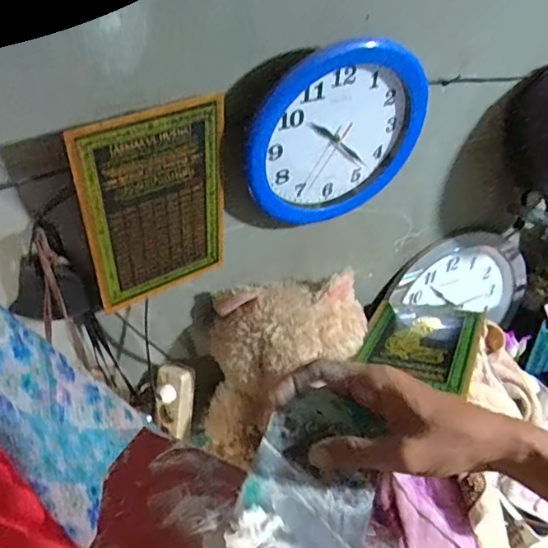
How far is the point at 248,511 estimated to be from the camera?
316 millimetres

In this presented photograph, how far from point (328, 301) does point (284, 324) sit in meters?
0.082

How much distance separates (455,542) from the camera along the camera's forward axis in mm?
826

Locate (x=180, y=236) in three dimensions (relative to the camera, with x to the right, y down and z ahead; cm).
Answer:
(-13.6, -5.4, 76.2)

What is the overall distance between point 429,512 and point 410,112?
2.025ft

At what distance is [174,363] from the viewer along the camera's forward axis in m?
0.930

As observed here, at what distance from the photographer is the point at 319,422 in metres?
0.351

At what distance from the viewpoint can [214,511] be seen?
1.235 ft

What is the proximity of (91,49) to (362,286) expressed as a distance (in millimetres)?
710

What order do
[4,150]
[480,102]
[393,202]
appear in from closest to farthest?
[4,150], [480,102], [393,202]

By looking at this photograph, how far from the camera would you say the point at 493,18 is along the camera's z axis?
3.059 feet

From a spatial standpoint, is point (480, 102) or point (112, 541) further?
point (480, 102)

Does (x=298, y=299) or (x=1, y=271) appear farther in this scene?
(x=298, y=299)

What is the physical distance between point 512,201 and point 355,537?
3.001ft

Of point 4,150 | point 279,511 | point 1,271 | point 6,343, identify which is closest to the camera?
point 279,511

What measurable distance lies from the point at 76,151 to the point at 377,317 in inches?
28.56

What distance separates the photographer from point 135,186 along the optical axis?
2.145ft

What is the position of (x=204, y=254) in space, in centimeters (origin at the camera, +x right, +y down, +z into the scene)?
(-10.8, -3.0, 81.6)

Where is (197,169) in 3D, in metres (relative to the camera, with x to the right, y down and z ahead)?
(-0.102, -0.139, 0.701)

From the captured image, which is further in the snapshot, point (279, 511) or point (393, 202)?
point (393, 202)

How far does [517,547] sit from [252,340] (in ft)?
1.892

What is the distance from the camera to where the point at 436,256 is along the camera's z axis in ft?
3.608

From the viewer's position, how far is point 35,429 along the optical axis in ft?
1.749
